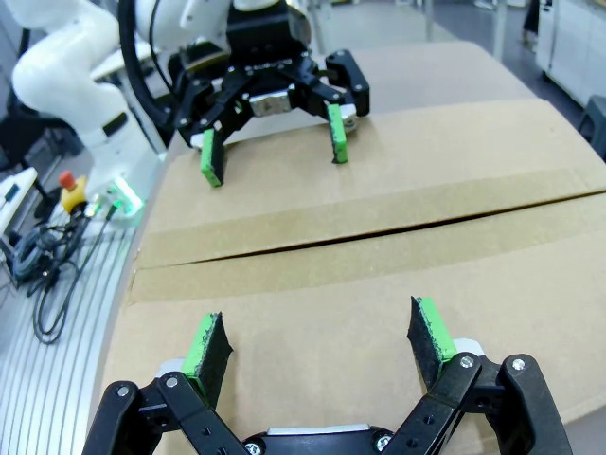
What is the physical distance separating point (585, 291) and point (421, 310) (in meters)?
0.094

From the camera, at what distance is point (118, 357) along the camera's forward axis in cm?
16.0

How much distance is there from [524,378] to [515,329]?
2.33 inches

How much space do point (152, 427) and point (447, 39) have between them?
3.235m

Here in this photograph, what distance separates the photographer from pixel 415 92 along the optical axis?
48.7 cm

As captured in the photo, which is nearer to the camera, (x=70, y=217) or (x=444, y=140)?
(x=444, y=140)

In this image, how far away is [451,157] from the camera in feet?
0.703

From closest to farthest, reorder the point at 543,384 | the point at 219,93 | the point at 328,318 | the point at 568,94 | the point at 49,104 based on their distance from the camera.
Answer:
the point at 543,384
the point at 328,318
the point at 219,93
the point at 49,104
the point at 568,94

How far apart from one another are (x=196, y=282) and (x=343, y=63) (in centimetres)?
19.9

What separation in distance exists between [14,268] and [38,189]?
2.382 metres

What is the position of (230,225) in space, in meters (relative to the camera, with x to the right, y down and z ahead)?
(-0.046, -0.007, 0.217)

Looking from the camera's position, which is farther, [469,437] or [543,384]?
[469,437]

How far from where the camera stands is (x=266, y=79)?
0.852 ft

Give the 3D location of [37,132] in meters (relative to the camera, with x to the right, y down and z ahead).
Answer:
(-1.886, -0.734, 1.850)

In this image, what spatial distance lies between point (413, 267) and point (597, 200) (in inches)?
5.31

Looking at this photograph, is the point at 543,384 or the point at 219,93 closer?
the point at 543,384

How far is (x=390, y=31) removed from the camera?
8.602 ft

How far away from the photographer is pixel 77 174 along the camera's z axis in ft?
7.830

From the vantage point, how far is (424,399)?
78mm

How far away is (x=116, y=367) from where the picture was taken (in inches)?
6.15

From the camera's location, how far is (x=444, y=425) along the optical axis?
0.068 m

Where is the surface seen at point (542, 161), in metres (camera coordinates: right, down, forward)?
(0.166, -0.052, 0.196)

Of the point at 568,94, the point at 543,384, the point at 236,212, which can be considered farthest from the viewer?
the point at 568,94
